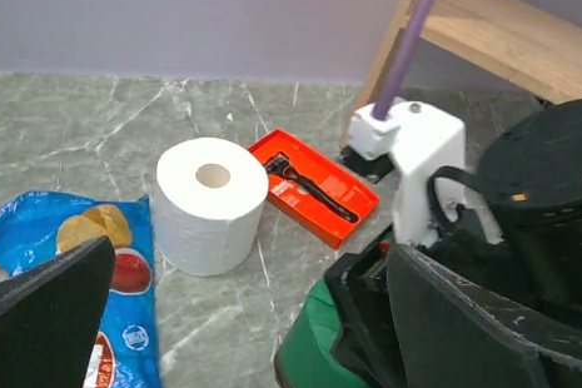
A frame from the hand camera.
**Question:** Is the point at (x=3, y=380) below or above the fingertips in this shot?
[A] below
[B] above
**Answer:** [A]

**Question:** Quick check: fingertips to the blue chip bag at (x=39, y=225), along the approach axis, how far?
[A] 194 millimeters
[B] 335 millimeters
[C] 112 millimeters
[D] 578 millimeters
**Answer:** [A]

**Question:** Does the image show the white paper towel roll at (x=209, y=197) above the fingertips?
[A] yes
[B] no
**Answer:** [A]

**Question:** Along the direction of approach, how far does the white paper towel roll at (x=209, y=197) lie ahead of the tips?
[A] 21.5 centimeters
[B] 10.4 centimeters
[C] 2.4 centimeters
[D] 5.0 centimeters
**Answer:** [A]

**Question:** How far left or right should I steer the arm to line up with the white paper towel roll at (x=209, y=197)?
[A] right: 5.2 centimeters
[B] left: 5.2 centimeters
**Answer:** [B]

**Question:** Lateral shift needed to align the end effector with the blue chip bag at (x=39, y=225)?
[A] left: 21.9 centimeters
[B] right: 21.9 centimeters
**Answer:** [A]

